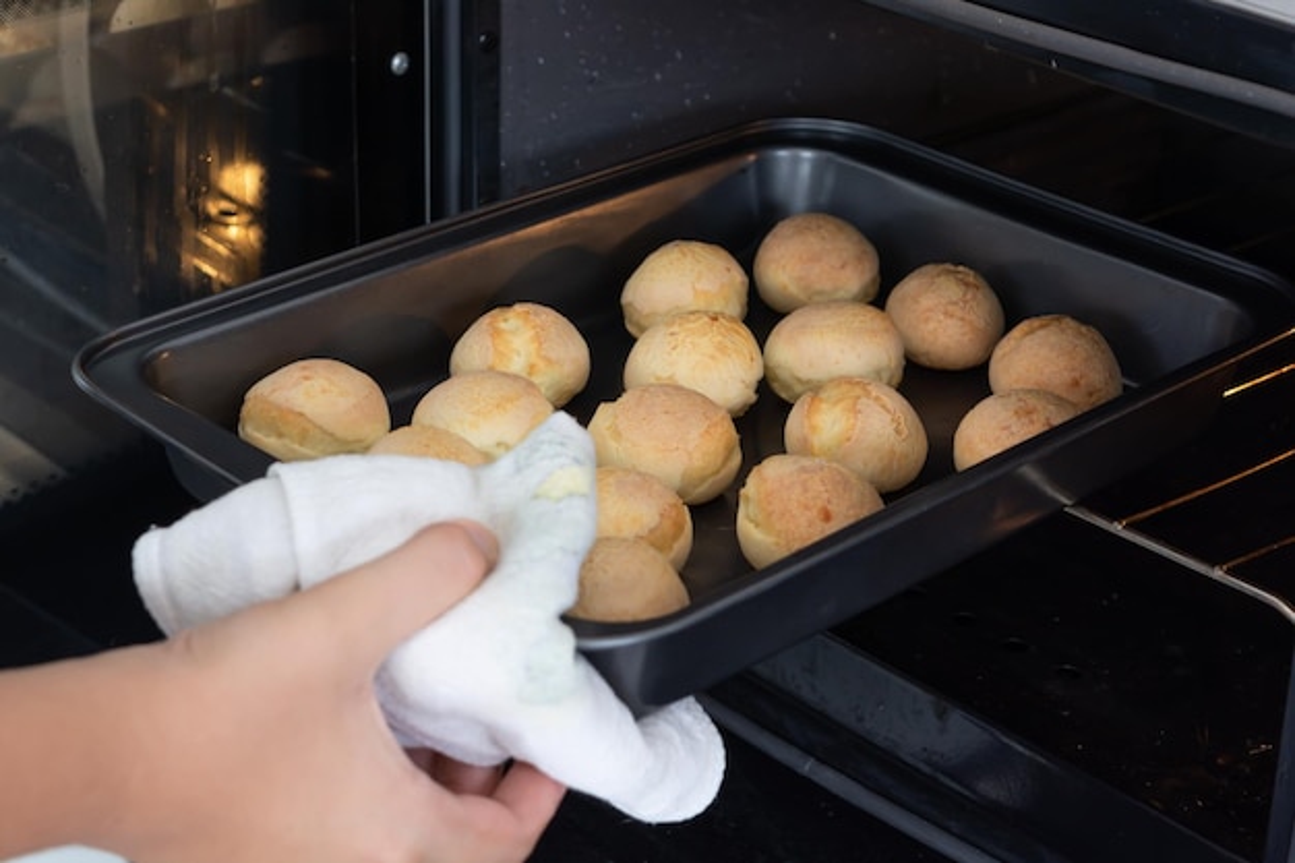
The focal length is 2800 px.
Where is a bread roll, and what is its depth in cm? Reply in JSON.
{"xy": [313, 410], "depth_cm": 100.2}
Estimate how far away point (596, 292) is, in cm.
116.3
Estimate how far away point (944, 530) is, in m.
0.912
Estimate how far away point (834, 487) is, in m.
0.988
